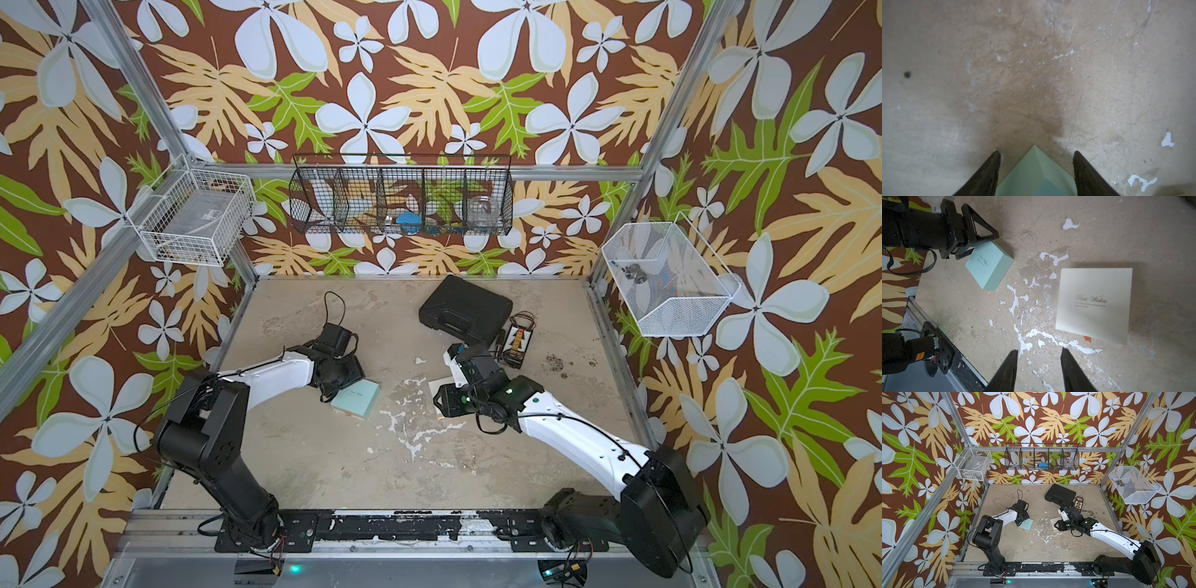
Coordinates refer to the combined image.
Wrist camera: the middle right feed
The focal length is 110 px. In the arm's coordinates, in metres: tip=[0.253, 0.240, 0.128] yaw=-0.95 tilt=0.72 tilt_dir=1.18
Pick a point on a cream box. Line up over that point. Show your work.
Cream box: at (1094, 304)
Going straight down, the gripper lands at: (1066, 331)
Gap right in the image ~ 0.048 m
Gap up in the image ~ 0.044 m
Image right, in the arm's axes = (cos(yaw), sin(yaw)) = (cos(-0.95), sin(-0.95)) = (0.582, -0.813)
Image up, in the arm's axes = (-sin(yaw), cos(yaw)) = (0.813, 0.582)
Move = gap right * image right + gap up * image up = 0.048 * (0.582, -0.813) + 0.044 * (0.813, 0.582) = (0.064, -0.013) m
Goal = tip + move = (0.253, 0.240) + (0.064, -0.013) = (0.317, 0.227) m
Distance to move = sqrt(0.064**2 + (-0.013)**2) = 0.065 m
Already lined up (within 0.02 m)? 0.065 >= 0.02, so no
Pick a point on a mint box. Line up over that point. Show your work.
Mint box: at (990, 265)
Going straight down, the gripper lands at: (1066, 331)
Gap right in the image ~ -0.159 m
Gap up in the image ~ 0.130 m
Image right, in the arm's axes = (cos(yaw), sin(yaw)) = (cos(-0.95), sin(-0.95)) = (0.582, -0.813)
Image up, in the arm's axes = (-sin(yaw), cos(yaw)) = (0.813, 0.582)
Move = gap right * image right + gap up * image up = -0.159 * (0.582, -0.813) + 0.130 * (0.813, 0.582) = (0.013, 0.205) m
Goal = tip + move = (0.253, 0.240) + (0.013, 0.205) = (0.266, 0.445) m
Distance to move = sqrt(0.013**2 + 0.205**2) = 0.205 m
Already lined up (within 0.02 m)? 0.205 >= 0.02, so no
